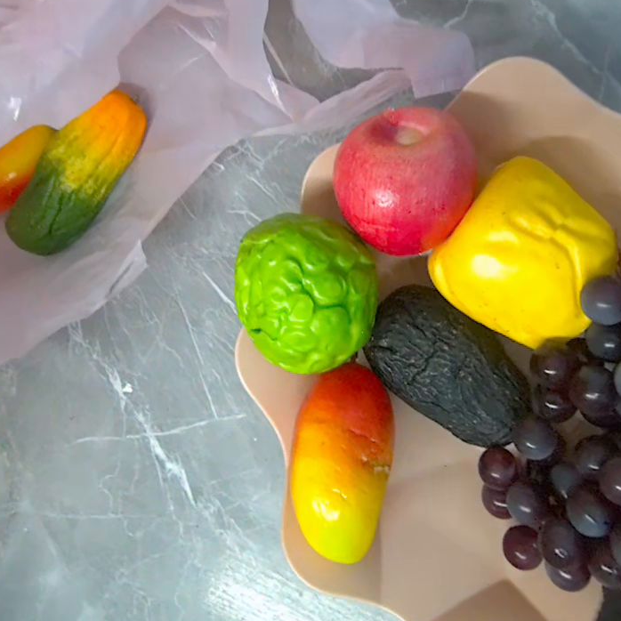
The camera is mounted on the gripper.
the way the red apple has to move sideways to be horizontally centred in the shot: left.
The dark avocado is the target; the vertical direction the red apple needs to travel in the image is down.
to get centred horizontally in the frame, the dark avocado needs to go left.
